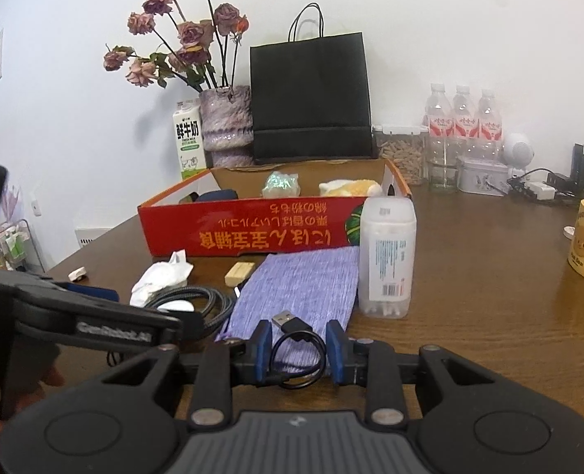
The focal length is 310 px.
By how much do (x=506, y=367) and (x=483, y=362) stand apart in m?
0.019

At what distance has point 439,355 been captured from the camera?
80 millimetres

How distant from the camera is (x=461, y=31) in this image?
1.676 feet

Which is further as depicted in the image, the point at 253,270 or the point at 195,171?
the point at 195,171

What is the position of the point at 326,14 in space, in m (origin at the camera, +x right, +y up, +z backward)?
(0.079, 0.536, -0.589)

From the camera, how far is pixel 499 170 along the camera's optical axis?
0.502 meters

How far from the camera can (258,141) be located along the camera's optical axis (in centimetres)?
65.5

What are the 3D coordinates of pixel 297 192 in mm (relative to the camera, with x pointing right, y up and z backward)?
(10, 74, -503)

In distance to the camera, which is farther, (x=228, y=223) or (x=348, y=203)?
(x=228, y=223)

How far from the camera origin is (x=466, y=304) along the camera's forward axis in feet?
0.766

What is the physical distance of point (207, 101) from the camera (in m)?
0.637

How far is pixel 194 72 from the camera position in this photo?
0.631 metres

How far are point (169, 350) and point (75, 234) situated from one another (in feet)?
4.783

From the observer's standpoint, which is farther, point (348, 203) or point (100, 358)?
point (348, 203)

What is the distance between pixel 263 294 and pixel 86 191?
1165 millimetres

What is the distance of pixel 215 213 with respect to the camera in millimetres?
337

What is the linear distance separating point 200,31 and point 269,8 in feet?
0.779

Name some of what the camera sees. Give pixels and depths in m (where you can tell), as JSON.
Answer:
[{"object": "clear plastic container", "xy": [386, 258]}, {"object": "purple cloth pouch", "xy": [299, 287], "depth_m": 0.238}, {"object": "small black USB cable", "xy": [295, 346]}]
